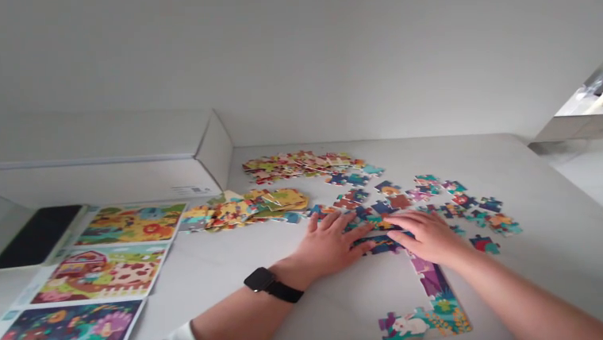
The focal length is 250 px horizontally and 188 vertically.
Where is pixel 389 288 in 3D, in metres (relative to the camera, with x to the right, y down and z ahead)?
(0.135, 0.248, 0.340)

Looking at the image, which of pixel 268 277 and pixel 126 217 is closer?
pixel 268 277

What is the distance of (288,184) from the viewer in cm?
60.5

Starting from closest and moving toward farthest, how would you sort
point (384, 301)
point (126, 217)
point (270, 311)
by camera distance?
point (270, 311) → point (384, 301) → point (126, 217)

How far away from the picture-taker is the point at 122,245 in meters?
0.51

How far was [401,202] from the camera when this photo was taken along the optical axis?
50.5 cm

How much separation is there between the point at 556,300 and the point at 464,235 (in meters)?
0.21

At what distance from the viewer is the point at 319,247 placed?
370mm

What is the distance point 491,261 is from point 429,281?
0.11m

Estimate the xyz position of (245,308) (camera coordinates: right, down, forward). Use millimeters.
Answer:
(-72, 219, 285)

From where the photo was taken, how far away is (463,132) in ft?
2.40

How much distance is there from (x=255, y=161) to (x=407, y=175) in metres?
0.37

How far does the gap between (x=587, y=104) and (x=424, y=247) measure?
8.166 feet

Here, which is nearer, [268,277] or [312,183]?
[268,277]

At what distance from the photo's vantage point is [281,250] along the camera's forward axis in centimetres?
46.6

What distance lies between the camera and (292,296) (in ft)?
1.06

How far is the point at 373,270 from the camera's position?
37.4 cm

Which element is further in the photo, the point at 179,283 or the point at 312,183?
the point at 312,183

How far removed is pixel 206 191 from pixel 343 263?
35.5 cm

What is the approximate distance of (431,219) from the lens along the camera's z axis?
388mm

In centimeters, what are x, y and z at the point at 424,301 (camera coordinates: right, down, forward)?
(18.6, 26.5, 31.0)

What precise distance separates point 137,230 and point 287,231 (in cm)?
27.8

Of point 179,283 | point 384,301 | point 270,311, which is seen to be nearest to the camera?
point 270,311
